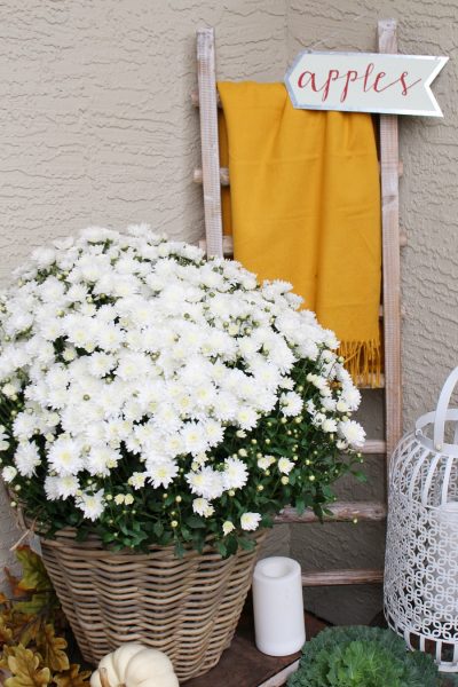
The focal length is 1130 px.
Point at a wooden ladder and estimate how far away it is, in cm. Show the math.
Position in the image: (388, 276)
Endpoints: (210, 29), (379, 578)
Span in pixels = √((379 − 210)² + (578 − 29)²) = 574 px
Actual span ≈ 105.8 cm
Distance from the camera = focal length × actual span / span in pixels = 1130 × 105.8 / 574 = 208.3 cm
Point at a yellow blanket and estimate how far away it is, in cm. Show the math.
Position in the image: (307, 210)
Endpoints: (254, 84), (376, 384)
Span in pixels = √((376 − 254)² + (384 − 84)²) = 324 px
Actual span ≈ 59.1 cm
Distance from the camera = focal length × actual span / span in pixels = 1130 × 59.1 / 324 = 206.1 cm
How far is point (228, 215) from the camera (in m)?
2.120
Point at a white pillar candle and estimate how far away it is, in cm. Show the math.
Position in the image: (278, 606)
Endpoints: (276, 557), (281, 655)
Span in pixels = √((281 − 276)² + (655 − 557)²) = 98 px
Actual span ≈ 15.8 cm
Distance from the camera = focal length × actual span / span in pixels = 1130 × 15.8 / 98 = 182.2 cm
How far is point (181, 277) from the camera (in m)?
1.710
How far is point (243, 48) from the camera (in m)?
2.142
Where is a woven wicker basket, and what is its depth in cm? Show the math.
Position in the image: (151, 598)
Endpoints: (53, 582), (238, 612)
Span in pixels = √((238 − 53)² + (612 − 582)²) = 187 px
Actual span ≈ 27.9 cm
Distance from the camera = focal length × actual span / span in pixels = 1130 × 27.9 / 187 = 168.6 cm
